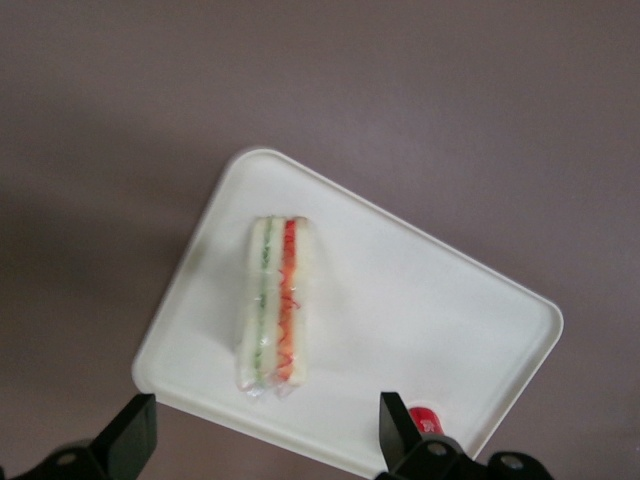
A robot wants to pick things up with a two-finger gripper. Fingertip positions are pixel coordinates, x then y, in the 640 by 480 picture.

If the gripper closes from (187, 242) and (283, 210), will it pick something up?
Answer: No

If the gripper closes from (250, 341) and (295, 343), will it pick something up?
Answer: No

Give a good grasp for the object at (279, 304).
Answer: [[218, 342], [326, 342]]

